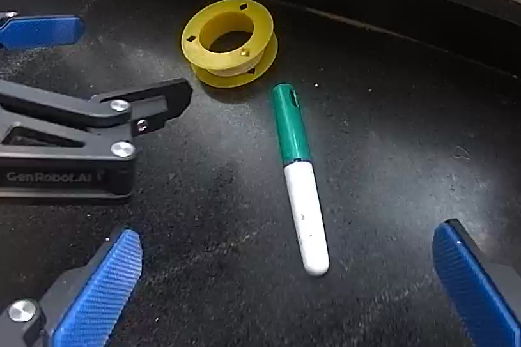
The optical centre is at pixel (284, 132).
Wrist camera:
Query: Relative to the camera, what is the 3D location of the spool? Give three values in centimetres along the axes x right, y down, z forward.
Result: (-3.2, -3.0, 21.5)
